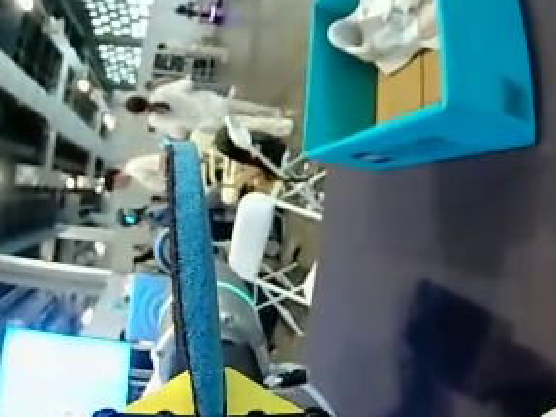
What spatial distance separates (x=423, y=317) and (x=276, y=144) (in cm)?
210.5

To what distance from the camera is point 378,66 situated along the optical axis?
0.66 m

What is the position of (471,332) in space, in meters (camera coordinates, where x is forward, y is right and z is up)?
(0.440, 0.240, -0.145)

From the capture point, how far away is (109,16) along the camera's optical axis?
265.33 inches

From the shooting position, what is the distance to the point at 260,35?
4880 mm

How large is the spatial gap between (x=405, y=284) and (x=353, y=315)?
0.17m

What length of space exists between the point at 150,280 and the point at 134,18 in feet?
19.18

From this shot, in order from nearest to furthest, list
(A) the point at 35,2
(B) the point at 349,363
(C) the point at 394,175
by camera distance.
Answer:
(C) the point at 394,175 → (B) the point at 349,363 → (A) the point at 35,2

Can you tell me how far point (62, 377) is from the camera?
5.206ft

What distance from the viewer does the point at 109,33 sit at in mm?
6902

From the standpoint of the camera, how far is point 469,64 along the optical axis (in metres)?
0.34

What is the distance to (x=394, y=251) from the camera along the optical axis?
0.64 metres

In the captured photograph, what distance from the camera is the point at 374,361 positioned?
0.64m

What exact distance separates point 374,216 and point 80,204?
24.124 ft

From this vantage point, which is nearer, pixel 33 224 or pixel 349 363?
pixel 349 363

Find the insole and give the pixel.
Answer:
(190, 268)

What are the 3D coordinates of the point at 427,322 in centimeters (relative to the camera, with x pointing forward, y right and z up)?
(52.9, 21.2, -15.5)

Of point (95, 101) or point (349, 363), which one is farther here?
point (95, 101)
